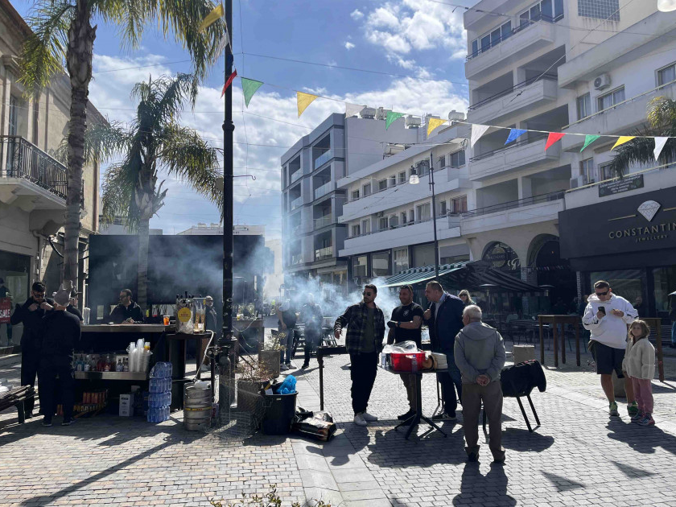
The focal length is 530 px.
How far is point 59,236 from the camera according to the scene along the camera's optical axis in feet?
58.7

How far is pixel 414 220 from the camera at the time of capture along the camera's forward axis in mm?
37084

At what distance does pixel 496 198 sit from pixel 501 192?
45 centimetres

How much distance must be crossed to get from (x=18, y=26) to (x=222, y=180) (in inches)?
369

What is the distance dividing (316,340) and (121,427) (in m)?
7.22

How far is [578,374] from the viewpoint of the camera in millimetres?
10875

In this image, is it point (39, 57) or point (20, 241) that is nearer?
point (39, 57)

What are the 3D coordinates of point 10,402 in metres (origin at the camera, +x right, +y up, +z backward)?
(-3.99, -1.82, -6.46)

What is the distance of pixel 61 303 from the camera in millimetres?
7005

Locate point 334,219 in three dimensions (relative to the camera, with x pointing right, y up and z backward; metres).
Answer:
(-0.34, 3.27, -50.41)

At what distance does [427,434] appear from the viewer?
6.35m

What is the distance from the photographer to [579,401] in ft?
26.4

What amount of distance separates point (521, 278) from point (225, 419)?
2214cm

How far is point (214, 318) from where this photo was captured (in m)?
14.2

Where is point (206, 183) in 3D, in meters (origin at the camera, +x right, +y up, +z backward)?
(-4.23, 2.26, -16.96)

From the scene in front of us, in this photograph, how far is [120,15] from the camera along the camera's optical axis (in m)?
11.3

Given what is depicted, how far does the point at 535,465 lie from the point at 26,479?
4.69 meters

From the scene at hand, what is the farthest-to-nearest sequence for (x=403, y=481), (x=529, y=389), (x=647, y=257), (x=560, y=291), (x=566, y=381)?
(x=560, y=291) > (x=647, y=257) > (x=566, y=381) > (x=529, y=389) > (x=403, y=481)

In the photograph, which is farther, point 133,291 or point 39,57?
point 133,291

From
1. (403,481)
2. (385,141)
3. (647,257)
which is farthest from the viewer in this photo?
(385,141)

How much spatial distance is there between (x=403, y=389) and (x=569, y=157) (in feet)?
61.3

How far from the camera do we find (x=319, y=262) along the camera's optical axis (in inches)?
2138

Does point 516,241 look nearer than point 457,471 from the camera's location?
No
